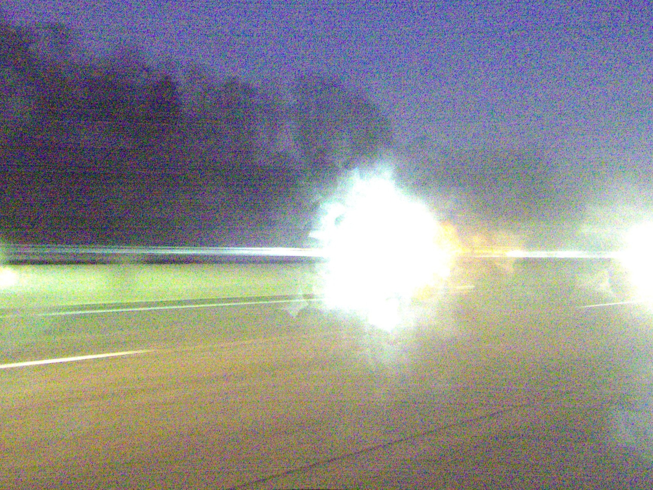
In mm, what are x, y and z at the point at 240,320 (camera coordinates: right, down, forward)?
(-1645, 1390, 7656)

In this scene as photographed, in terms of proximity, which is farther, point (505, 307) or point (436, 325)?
point (505, 307)

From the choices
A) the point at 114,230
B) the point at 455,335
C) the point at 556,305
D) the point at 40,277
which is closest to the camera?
the point at 455,335

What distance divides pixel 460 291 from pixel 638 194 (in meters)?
21.6

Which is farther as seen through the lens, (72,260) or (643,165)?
(643,165)

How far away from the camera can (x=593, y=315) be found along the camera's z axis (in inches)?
377

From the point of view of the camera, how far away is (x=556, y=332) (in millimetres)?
7344

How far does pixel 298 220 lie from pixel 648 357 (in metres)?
40.0

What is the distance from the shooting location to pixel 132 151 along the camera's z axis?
49388mm

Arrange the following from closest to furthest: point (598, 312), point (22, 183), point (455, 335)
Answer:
1. point (455, 335)
2. point (598, 312)
3. point (22, 183)

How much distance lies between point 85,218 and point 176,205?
25.7ft

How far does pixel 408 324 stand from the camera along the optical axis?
7.78 meters

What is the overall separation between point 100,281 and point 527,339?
30.9ft

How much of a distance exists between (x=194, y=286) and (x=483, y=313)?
7.37m

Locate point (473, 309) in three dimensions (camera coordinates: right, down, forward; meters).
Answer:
(3.44, 1.46, 9.51)

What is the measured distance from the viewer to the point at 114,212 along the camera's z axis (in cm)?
3571

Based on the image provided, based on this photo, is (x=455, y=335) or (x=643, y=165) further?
(x=643, y=165)

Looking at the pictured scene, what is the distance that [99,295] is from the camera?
963 centimetres

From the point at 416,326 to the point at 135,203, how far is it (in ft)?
130

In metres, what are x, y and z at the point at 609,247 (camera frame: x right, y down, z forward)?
(19.55, 0.16, 28.43)

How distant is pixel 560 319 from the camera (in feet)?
28.4

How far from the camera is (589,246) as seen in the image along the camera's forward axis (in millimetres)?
28903

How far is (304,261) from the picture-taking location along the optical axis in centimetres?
1280
